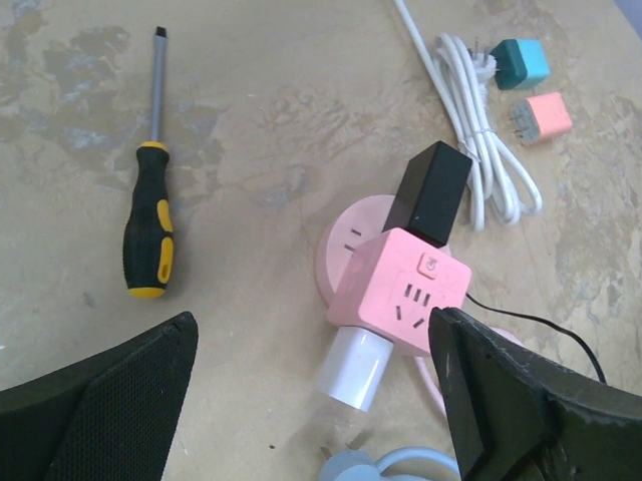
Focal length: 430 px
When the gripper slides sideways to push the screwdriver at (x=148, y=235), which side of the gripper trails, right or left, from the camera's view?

right

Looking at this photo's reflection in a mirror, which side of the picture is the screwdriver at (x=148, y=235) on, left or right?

right

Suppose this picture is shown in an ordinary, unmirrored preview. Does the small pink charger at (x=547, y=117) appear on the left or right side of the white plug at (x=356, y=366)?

right

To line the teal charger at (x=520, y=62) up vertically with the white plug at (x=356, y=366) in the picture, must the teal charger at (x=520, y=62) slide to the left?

yes

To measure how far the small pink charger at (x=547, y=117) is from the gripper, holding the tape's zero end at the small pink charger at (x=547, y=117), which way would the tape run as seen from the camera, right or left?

left

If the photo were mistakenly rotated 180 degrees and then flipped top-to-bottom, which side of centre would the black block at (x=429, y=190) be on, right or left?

left

